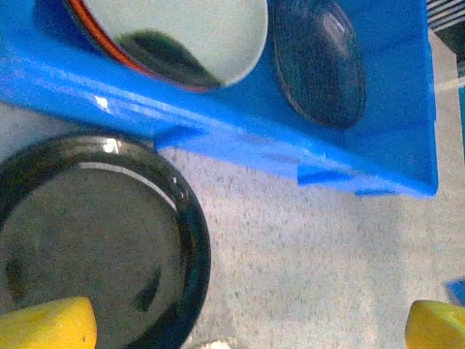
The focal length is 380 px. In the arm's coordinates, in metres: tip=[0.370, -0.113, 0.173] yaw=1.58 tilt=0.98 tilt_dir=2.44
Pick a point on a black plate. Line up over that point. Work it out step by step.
Black plate: at (71, 259)
Spot straight below the gripper: (48, 284)
Offset right in the picture ≈ 0.011 m
Offset up in the picture ≈ 0.014 m
Picture right, in the arm's axes = (cos(yaw), sin(yaw)) = (cos(1.58), sin(1.58)) = (-0.009, 1.000)
Picture up, in the arm's axes = (-sin(yaw), cos(yaw)) = (-1.000, -0.009)
Move = offset right × picture right + offset up × picture up = 0.011 × (-0.009, 1.000) + 0.014 × (-1.000, -0.009) = (-0.014, 0.011) m
New position = tip + move = (0.370, -0.113) + (-0.014, 0.011) = (0.356, -0.102) m
Distance to move = √((-0.014)² + 0.011²) = 0.018 m
Lined up before moving (within 0.02 m)? 0.018 < 0.02, so yes
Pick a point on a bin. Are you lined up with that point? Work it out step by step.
Bin: at (225, 129)
Spot straight below the gripper: (48, 284)
Offset right in the picture ≈ 0.046 m
Offset up in the picture ≈ 0.077 m
Picture right, in the arm's axes = (cos(yaw), sin(yaw)) = (cos(1.58), sin(1.58)) = (-0.009, 1.000)
Picture up, in the arm's axes = (-sin(yaw), cos(yaw)) = (-1.000, -0.009)
Move = offset right × picture right + offset up × picture up = 0.046 × (-0.009, 1.000) + 0.077 × (-1.000, -0.009) = (-0.077, 0.045) m
New position = tip + move = (0.370, -0.113) + (-0.077, 0.045) = (0.293, -0.068) m
Distance to move = √((-0.077)² + 0.045²) = 0.089 m
Lined up (within 0.02 m)? 0.089 ≥ 0.02, so no
